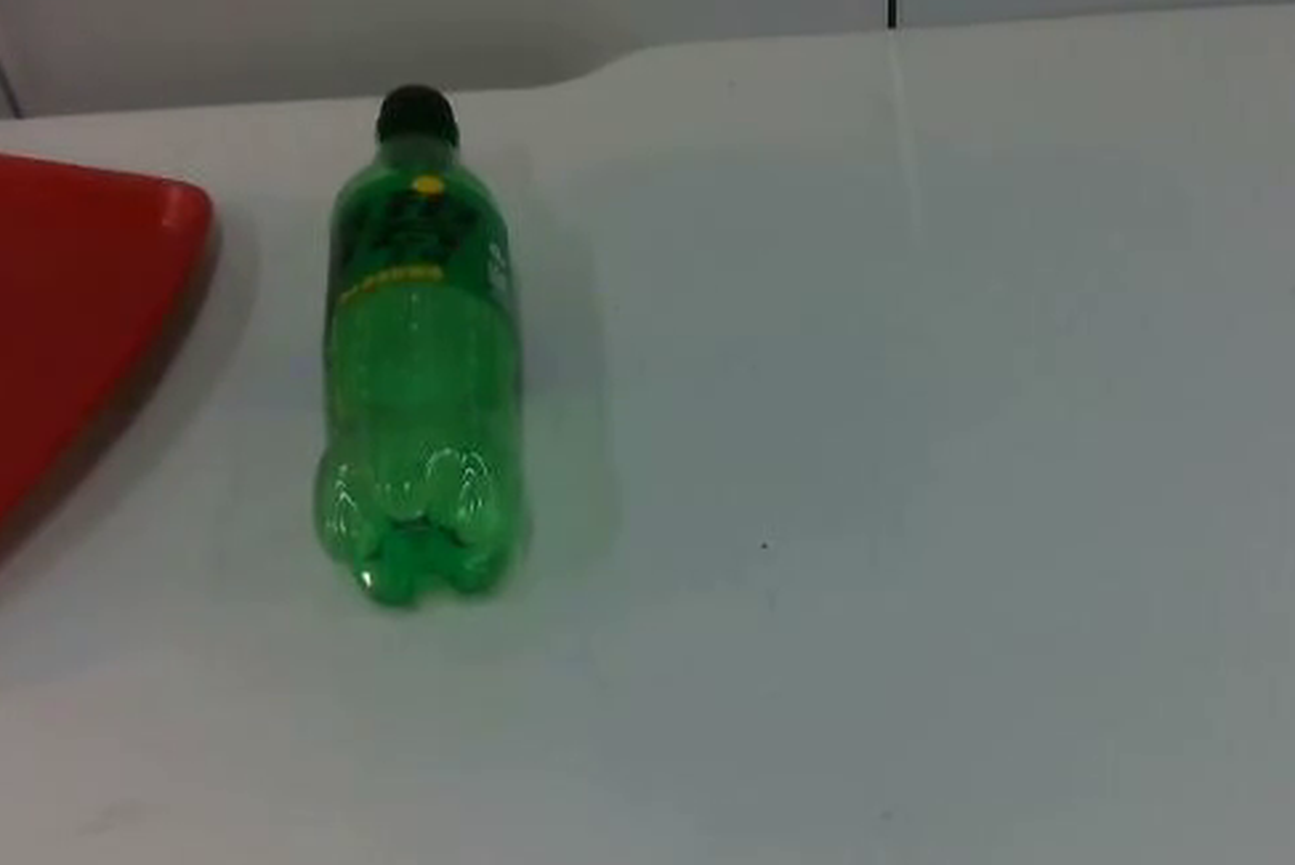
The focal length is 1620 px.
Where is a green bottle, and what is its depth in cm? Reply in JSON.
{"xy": [418, 504], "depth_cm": 48.7}
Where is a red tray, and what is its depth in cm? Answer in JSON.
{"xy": [70, 259], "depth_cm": 63.3}
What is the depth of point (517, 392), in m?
0.581
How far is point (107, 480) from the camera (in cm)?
55.9
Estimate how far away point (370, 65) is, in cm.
73.0
